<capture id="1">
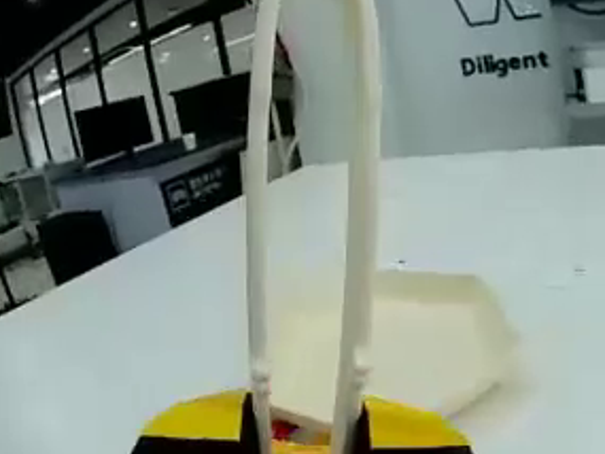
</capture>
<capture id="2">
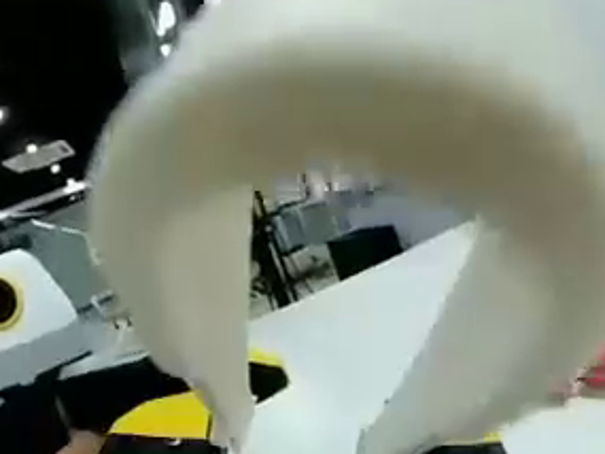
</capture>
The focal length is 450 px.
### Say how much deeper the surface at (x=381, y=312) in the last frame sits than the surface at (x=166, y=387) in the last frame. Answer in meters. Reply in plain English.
About 0.35 m further away.

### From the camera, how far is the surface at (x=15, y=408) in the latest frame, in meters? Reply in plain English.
Close to 0.17 m.

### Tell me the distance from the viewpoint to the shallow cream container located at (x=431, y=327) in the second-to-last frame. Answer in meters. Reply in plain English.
Its depth is about 0.36 m.

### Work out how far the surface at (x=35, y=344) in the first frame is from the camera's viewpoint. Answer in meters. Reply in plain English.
It's roughly 0.46 m from the lens.

